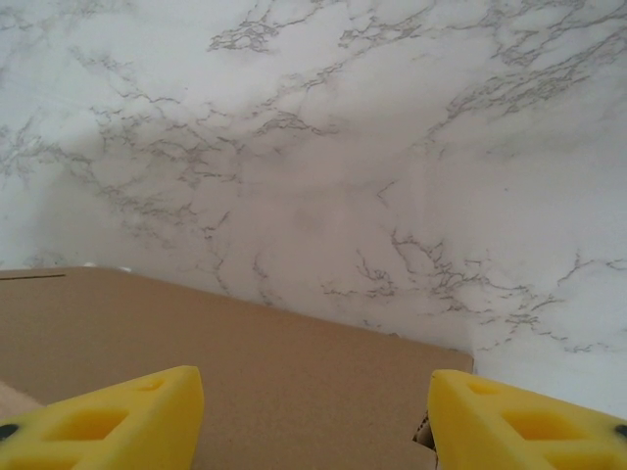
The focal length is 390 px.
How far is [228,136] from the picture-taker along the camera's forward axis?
0.29m

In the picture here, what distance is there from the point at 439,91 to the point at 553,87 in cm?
5.7

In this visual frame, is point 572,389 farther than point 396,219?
No

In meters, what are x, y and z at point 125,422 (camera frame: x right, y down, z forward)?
(-0.032, 0.031, 0.065)

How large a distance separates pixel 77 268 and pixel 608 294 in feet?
1.24

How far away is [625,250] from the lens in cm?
17.9

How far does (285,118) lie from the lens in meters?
0.27

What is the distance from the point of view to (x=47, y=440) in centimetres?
6.0

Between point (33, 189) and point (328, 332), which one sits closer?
point (328, 332)

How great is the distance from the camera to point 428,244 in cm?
22.0

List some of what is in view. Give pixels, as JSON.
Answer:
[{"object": "paper box", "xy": [295, 393]}]

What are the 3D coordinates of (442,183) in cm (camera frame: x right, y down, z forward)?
(7.3, -3.1, 21.9)

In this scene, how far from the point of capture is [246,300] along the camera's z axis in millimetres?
277

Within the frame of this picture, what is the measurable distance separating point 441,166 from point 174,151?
21.5 cm

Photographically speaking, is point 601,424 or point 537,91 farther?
point 537,91

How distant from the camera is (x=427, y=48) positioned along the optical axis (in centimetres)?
22.7

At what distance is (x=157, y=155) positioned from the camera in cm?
32.8

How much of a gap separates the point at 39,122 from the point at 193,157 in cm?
23.9
